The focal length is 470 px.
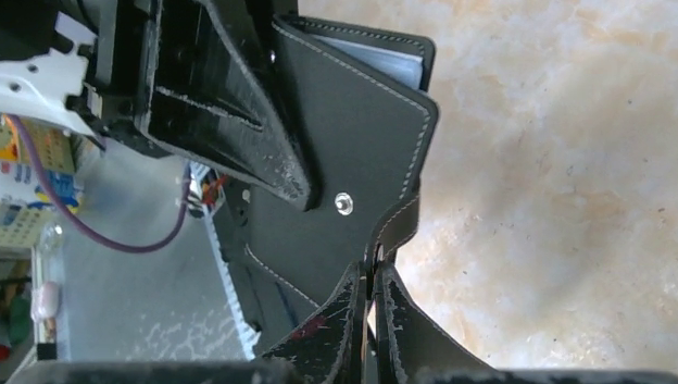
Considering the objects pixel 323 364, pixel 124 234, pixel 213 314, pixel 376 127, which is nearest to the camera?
pixel 323 364

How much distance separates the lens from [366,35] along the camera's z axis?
0.18 m

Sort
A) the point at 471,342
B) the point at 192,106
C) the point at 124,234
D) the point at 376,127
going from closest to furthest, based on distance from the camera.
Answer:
the point at 376,127 < the point at 192,106 < the point at 471,342 < the point at 124,234

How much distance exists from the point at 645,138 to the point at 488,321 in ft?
0.46

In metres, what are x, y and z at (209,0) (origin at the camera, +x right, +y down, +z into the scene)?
(-0.047, -0.070, 0.179)

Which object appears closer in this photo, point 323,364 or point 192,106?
point 323,364

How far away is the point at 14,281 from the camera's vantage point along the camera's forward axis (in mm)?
2733

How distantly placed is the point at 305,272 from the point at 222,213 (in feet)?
1.05

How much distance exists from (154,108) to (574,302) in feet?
0.76

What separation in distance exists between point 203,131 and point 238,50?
42mm

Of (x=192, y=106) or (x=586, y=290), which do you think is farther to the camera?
(x=586, y=290)

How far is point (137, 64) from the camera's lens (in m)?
0.20

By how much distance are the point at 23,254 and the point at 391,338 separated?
96.9 cm

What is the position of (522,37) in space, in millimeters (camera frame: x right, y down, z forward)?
(124, -104, 309)

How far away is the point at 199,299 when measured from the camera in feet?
1.62

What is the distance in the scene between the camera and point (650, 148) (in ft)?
0.78

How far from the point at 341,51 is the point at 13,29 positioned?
0.20 metres

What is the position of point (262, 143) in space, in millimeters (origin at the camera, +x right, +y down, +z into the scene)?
(-30, -19, 191)

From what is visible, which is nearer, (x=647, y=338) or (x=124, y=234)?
(x=647, y=338)

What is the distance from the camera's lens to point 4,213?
816mm

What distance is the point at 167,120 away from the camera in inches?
8.20

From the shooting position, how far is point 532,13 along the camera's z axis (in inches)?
12.08

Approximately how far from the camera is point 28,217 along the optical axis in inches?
32.95
